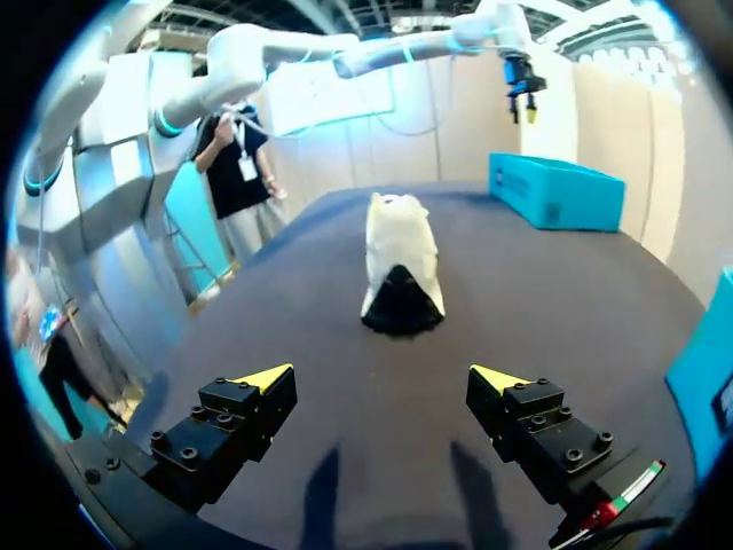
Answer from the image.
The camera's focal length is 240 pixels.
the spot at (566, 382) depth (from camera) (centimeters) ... 16
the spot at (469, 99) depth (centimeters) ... 134
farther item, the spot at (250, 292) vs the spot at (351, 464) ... spot at (250, 292)
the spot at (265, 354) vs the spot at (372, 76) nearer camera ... spot at (265, 354)
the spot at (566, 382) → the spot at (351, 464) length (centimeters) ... 20
